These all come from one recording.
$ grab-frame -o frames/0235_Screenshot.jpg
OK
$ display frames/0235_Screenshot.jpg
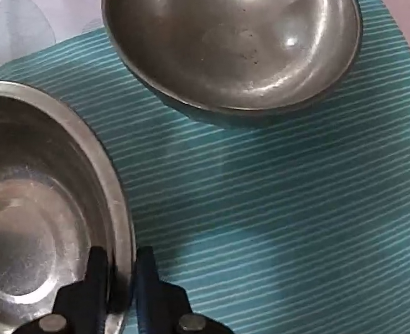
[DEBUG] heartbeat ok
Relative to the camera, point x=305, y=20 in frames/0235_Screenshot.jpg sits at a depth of 5.5 inches.
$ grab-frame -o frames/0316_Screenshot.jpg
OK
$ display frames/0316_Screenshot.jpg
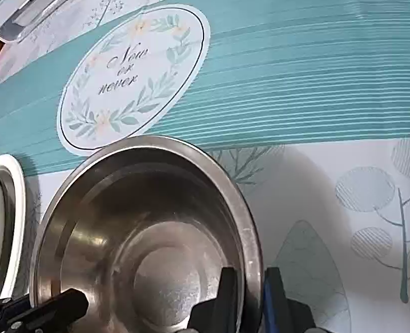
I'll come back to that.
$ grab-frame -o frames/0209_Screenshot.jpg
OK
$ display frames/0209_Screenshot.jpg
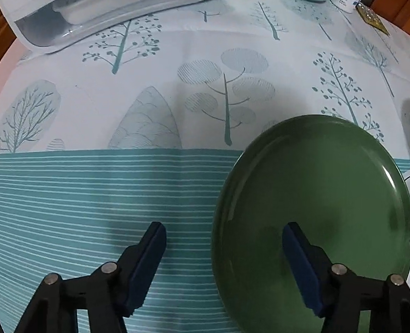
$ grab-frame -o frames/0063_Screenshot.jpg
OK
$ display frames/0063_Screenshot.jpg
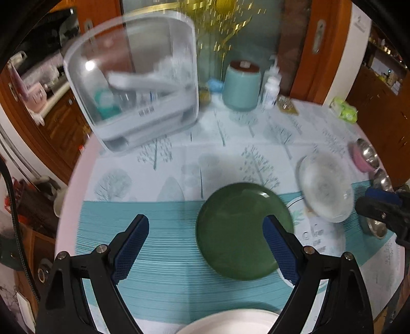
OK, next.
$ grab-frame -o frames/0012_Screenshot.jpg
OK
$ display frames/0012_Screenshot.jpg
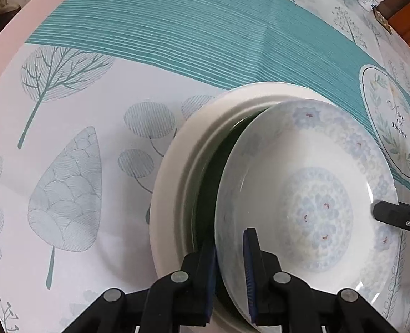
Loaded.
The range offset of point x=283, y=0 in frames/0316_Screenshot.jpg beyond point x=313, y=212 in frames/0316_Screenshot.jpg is 3.5 inches.
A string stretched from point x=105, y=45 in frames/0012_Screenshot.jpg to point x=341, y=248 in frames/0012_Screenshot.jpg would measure 10.5 inches.
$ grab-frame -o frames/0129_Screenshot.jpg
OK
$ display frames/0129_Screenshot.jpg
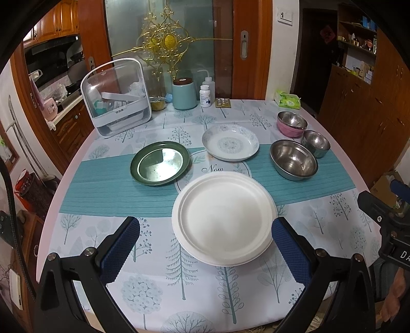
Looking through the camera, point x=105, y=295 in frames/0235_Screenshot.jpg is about 3.9 inches away.
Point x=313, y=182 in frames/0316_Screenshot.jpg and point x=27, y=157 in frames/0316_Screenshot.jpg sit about 13.2 inches from each other.
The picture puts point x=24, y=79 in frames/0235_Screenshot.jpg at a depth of 7.0 inches.
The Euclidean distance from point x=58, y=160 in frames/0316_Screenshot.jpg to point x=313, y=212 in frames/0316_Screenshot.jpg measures 10.3 inches.
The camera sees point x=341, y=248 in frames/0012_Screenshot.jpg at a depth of 5.7 inches.
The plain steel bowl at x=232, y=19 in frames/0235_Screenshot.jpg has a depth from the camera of 6.1 inches.
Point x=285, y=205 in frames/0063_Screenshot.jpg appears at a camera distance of 10.3 inches.
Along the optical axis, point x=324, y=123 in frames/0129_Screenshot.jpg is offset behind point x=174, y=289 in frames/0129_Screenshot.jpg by 57.4 inches.
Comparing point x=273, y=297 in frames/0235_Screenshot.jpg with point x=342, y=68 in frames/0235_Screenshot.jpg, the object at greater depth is point x=273, y=297 in frames/0235_Screenshot.jpg.
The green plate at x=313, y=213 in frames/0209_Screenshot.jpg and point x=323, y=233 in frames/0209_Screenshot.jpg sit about 0.6 inches from each other.
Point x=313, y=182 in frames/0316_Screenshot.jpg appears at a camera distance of 7.1 inches.
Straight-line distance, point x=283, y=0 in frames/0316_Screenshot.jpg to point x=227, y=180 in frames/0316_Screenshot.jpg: 8.8 inches.
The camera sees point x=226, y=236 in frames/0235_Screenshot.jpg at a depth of 6.3 inches.
